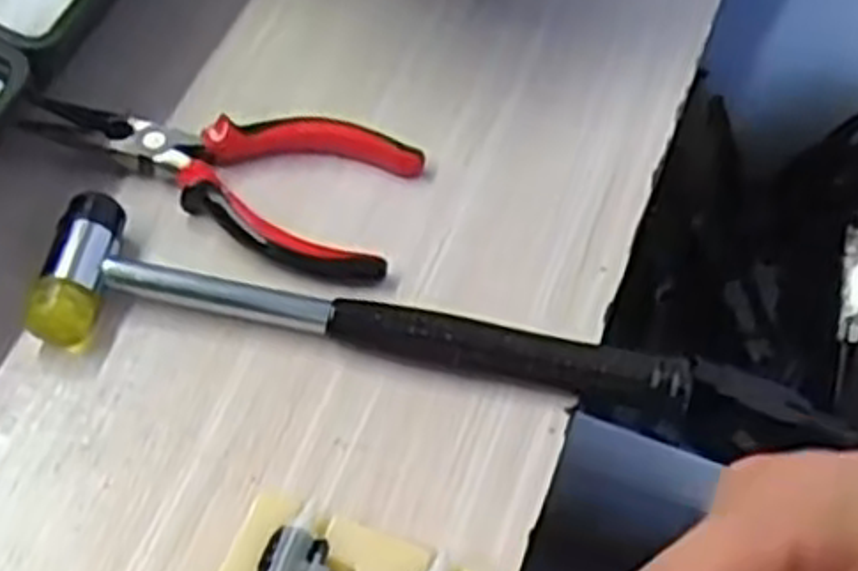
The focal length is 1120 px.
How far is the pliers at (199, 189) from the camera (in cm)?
44.6
